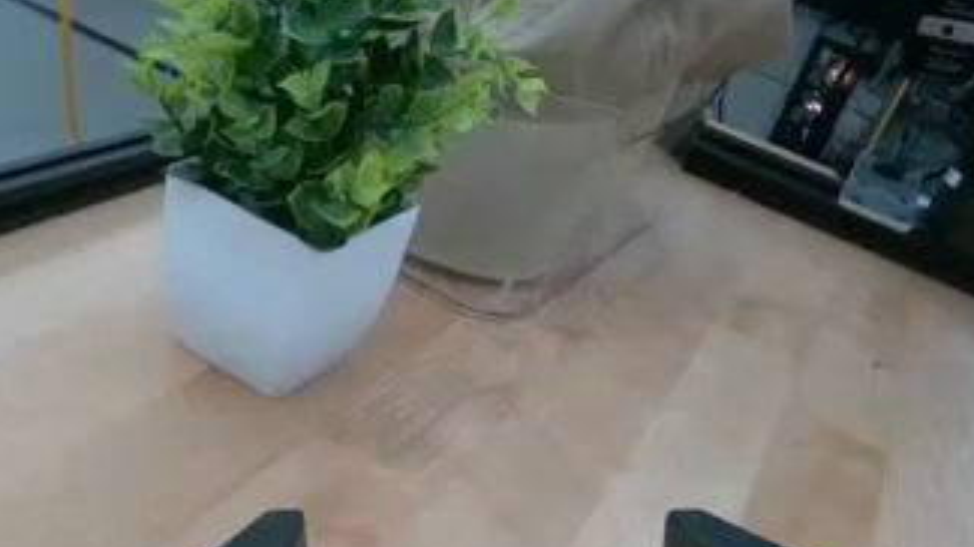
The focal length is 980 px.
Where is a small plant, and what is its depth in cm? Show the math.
Position in the image: (320, 70)
Opposite edges: (160, 28), (540, 101)
Span in the image = √((540 − 160)² + (101 − 28)²) = 387 px
True span ≈ 11.9 cm
Depth = focal length × true span / span in the image = 980 × 11.9 / 387 = 30.1 cm
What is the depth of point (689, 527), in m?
0.10
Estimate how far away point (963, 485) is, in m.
0.43
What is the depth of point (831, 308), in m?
0.56
